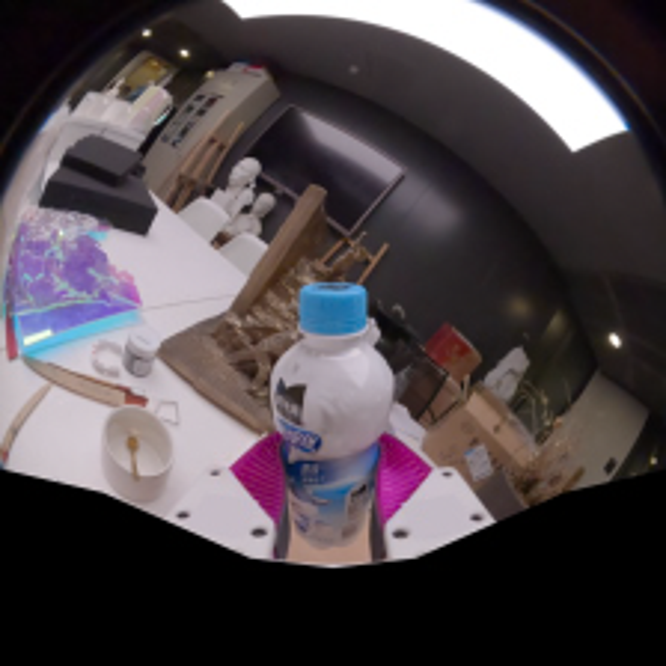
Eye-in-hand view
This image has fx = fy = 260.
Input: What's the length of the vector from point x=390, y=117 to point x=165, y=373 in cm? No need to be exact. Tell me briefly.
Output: About 305 centimetres apart.
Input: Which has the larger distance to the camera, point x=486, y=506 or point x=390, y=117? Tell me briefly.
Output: That's point x=390, y=117.
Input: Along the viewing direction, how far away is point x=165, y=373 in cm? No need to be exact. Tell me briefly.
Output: Estimated at 36 centimetres.
